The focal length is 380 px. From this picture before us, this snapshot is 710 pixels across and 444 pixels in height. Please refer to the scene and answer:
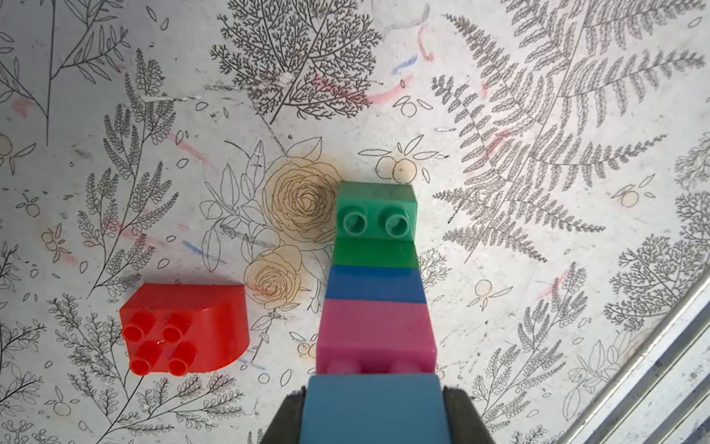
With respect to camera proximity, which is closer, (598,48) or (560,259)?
(598,48)

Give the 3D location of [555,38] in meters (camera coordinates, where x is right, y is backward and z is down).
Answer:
(0.077, -0.139, -0.066)

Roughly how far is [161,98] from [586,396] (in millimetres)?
246

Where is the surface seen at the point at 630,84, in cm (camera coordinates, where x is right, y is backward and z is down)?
(11.0, -14.4, -5.1)

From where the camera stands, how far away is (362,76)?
147 mm

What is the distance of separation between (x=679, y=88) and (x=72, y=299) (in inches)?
11.04

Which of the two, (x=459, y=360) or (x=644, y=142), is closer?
(x=644, y=142)

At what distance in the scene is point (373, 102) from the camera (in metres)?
0.151

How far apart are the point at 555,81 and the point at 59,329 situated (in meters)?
0.251

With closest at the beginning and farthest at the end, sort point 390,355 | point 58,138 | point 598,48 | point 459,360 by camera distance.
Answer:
1. point 390,355
2. point 598,48
3. point 58,138
4. point 459,360

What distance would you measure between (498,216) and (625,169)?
5.6cm

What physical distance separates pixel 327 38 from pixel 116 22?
7.9cm

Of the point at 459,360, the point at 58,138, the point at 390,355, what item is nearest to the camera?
the point at 390,355

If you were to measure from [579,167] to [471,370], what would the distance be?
0.354 ft

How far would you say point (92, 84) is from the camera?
0.496ft

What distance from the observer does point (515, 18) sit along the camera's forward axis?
13.7 centimetres

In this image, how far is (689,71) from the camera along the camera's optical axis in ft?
0.464

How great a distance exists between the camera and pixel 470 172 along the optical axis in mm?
160

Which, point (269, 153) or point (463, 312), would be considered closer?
point (269, 153)

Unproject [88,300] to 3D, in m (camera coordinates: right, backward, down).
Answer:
(-0.126, -0.191, 0.034)

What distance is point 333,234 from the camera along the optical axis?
0.174 metres

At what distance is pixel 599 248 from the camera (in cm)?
17.2

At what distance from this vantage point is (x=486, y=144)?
0.511 feet
